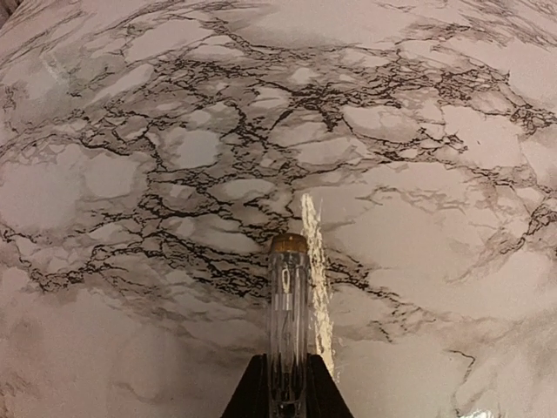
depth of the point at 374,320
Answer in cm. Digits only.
10.3
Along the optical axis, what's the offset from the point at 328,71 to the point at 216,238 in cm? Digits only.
-3.3
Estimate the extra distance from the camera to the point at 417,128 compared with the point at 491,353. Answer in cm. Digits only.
3.8
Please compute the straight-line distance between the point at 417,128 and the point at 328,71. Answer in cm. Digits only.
5.6
